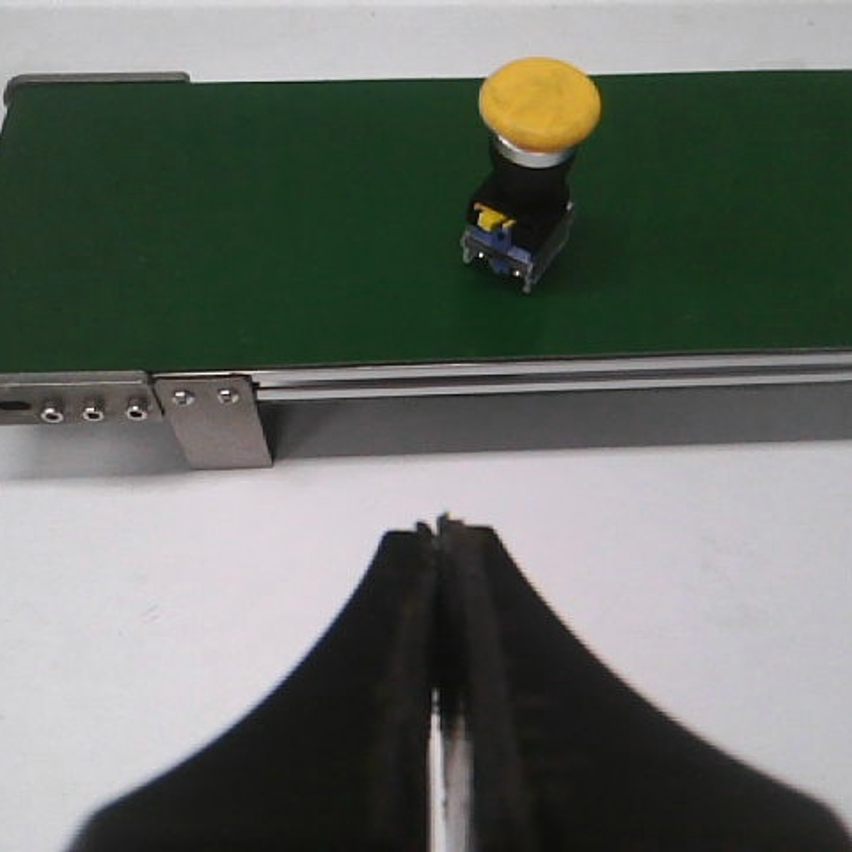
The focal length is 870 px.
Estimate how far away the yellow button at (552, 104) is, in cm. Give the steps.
Actual span ≈ 3.7 cm
Edges: (480, 104), (599, 104)
Span in the image = 599 − 480 = 119 px
Depth = focal length × actual span ÷ span in the image = 870 × 3.7 ÷ 119 = 27.1 cm
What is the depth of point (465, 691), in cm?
8.7
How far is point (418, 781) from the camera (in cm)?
7.1
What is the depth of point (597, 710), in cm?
7.3
